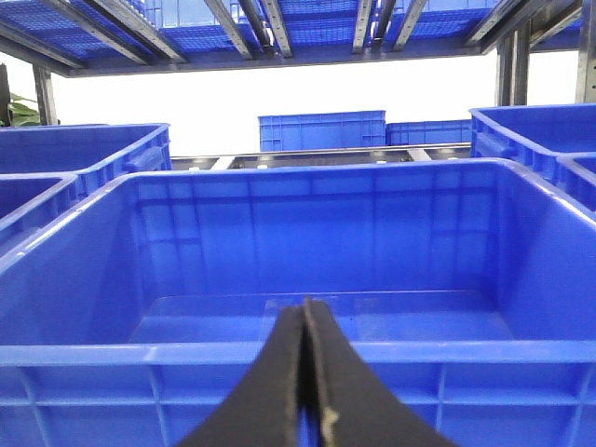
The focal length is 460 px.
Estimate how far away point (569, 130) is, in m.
0.796
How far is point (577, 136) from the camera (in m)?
0.798
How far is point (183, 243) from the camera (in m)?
0.541
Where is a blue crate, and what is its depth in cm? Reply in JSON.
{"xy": [348, 129], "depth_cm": 153.5}
